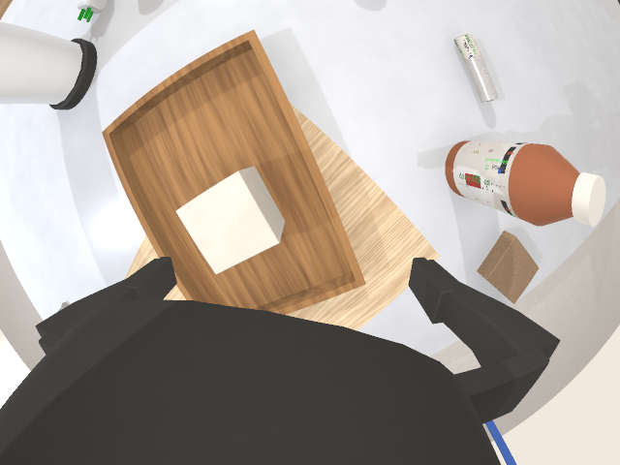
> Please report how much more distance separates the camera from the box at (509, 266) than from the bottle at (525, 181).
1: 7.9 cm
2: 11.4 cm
2
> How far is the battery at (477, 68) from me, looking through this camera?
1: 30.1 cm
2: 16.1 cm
2
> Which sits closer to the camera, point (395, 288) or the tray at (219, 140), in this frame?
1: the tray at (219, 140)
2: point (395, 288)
1
